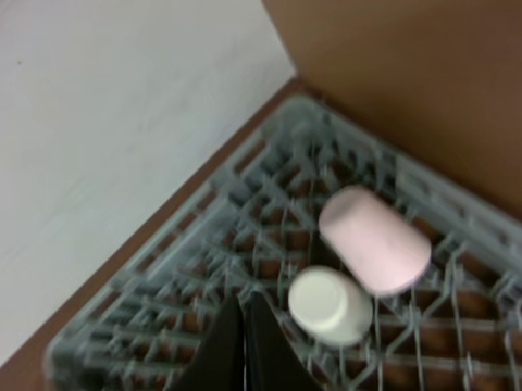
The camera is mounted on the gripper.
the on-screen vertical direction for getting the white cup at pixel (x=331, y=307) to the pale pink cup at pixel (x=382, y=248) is up
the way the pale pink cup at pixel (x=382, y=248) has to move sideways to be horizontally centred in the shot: left.
